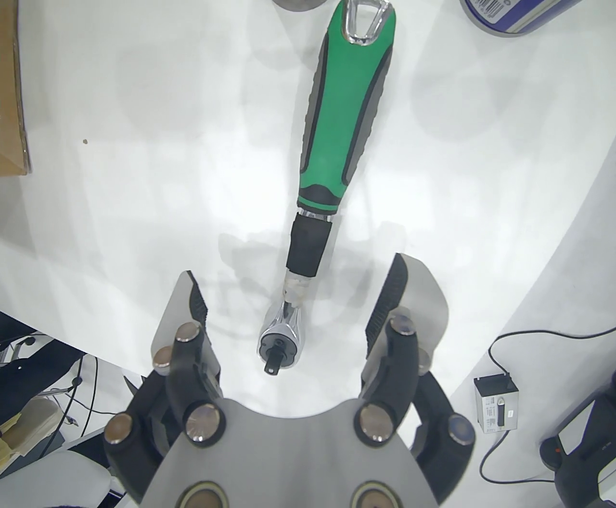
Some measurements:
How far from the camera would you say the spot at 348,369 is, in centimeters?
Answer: 17.7 centimeters.
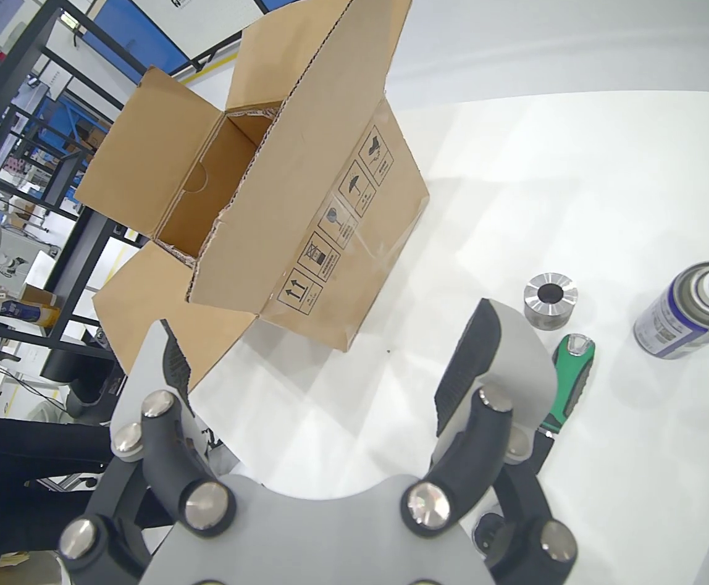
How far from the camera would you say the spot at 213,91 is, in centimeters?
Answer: 267.4 centimeters.
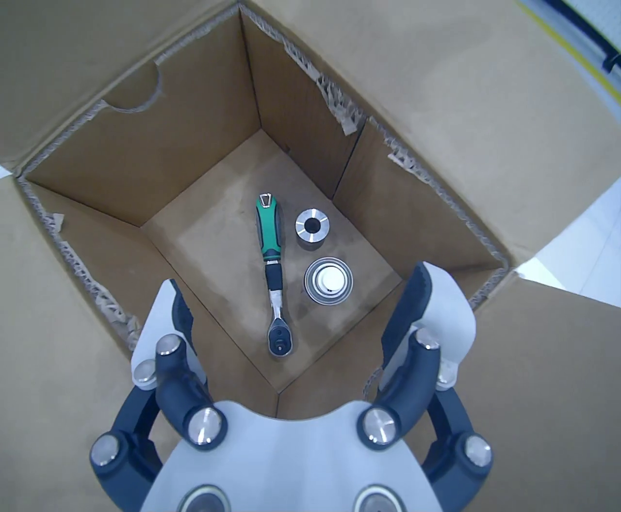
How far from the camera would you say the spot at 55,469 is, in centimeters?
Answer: 12.0 centimeters.
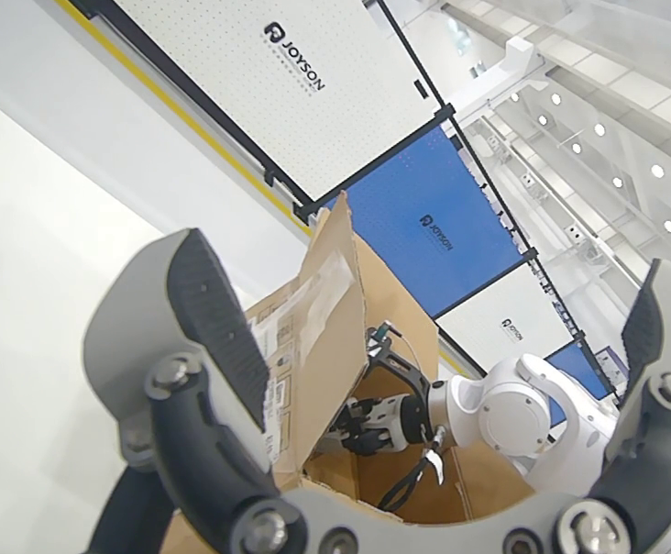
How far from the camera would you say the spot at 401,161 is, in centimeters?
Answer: 274.4 centimeters.
